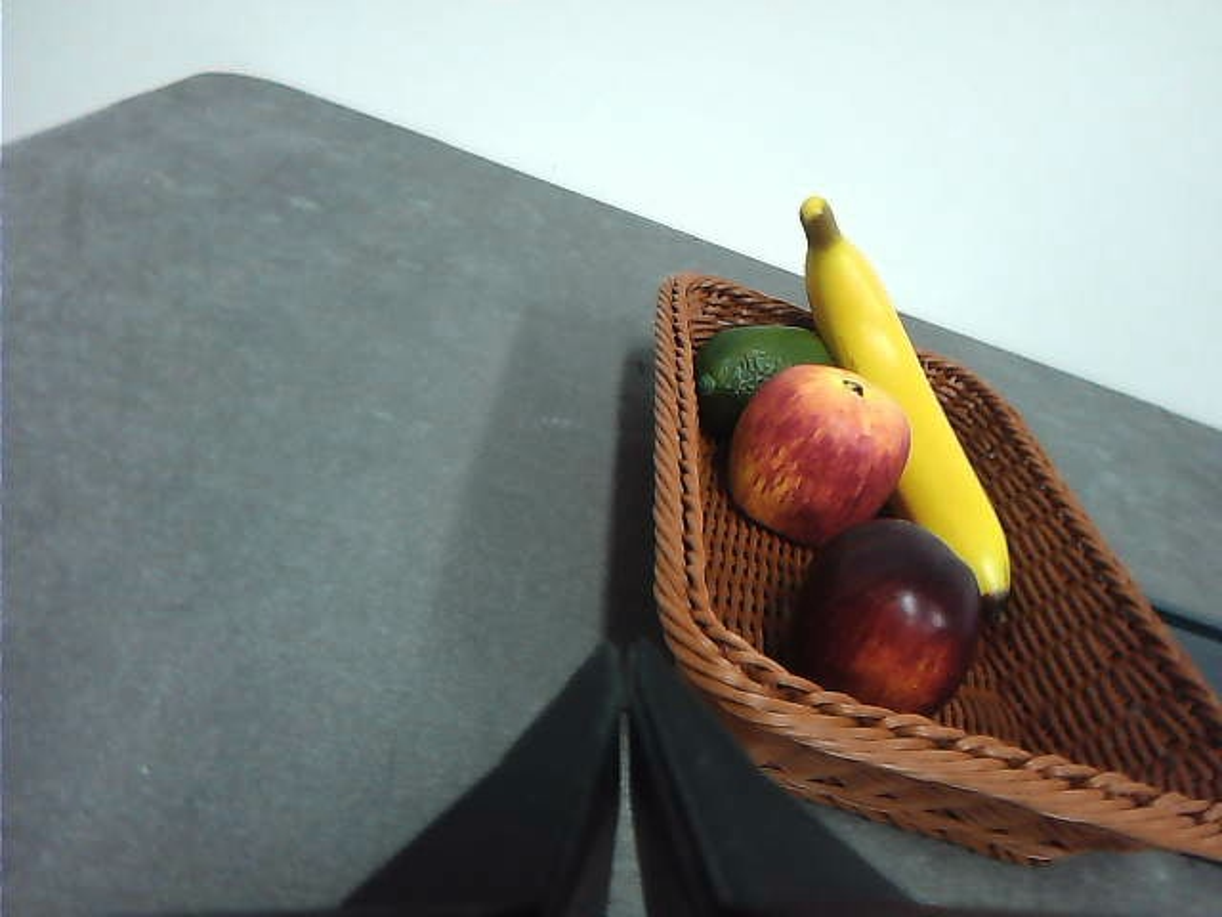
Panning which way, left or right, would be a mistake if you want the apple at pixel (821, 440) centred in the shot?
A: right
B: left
B
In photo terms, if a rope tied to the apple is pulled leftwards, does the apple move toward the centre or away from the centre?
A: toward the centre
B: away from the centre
A
